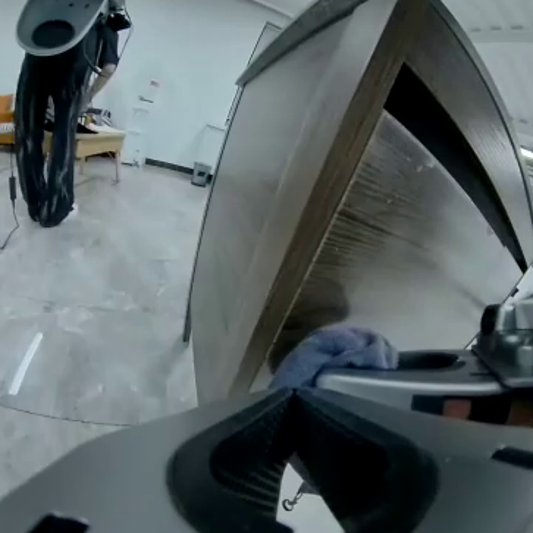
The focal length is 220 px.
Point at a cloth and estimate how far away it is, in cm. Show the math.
Location: (341, 347)
Edges: (279, 365), (388, 341)
Size in the image = sqrt((388 - 279)^2 + (365 - 341)^2) = 112 px
Real size ≈ 7.6 cm
Distance from the camera = focal length * real size / size in the image = 220 * 7.6 / 112 = 14.9 cm
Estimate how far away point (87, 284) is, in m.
0.69
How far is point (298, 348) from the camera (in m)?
0.15
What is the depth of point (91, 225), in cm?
100.7
